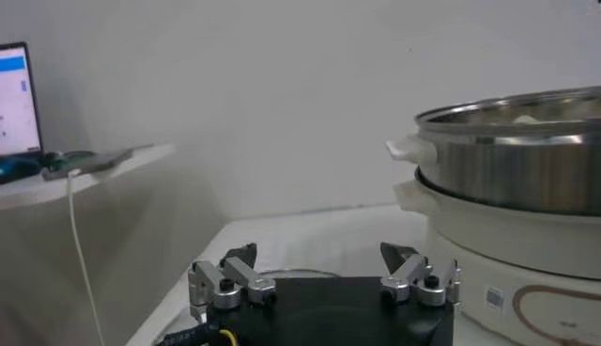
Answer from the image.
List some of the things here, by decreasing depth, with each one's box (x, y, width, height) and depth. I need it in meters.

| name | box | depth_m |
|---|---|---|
| laptop | [0, 42, 43, 117] | 0.634 |
| white electric cooker | [387, 87, 214, 259] | 0.257 |
| stainless steel steamer pot | [387, 86, 214, 130] | 0.233 |

